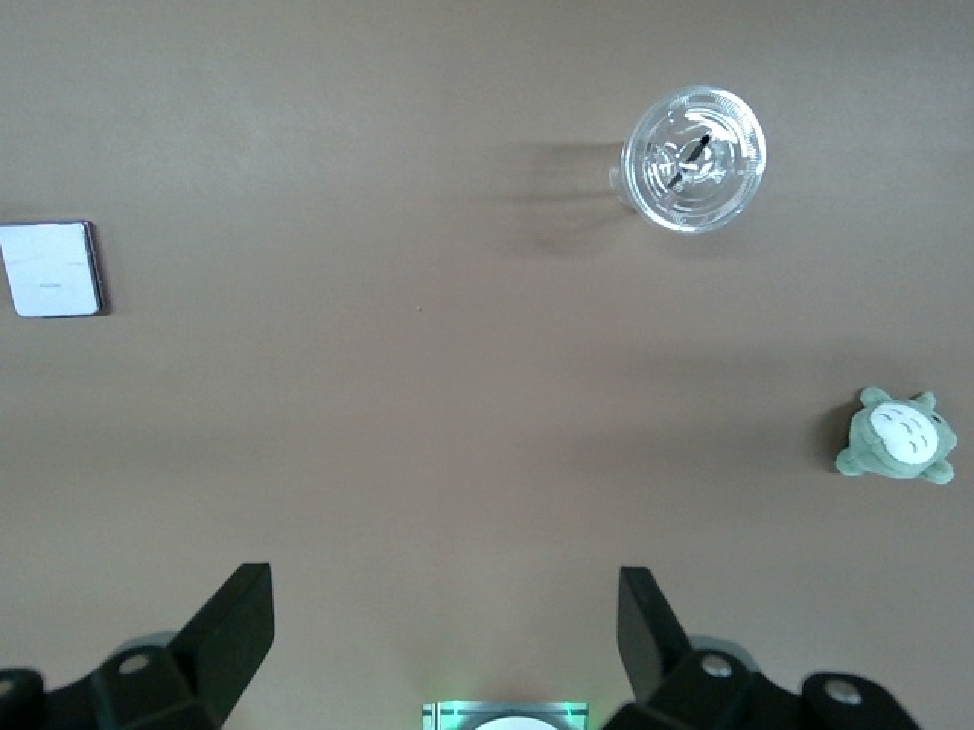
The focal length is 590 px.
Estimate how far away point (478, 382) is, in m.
0.59
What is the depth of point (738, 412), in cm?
60.9
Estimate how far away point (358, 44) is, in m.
0.51
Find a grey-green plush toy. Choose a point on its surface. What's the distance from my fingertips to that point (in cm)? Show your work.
Where the fingertips would meet: pixel (452, 581), depth ≈ 16.4 cm
Grey-green plush toy: pixel (901, 440), depth ≈ 54.6 cm
Forward = object depth - fingertip depth = 54.6 - 16.4 = 38.2 cm
Right of the fingertips ≈ 39.6 cm
Down from the fingertips ≈ 0.9 cm
Distance = sqrt(forward^2 + right^2 + down^2) = sqrt(38.2^2 + 39.6^2 + 0.9^2) = 55.0 cm
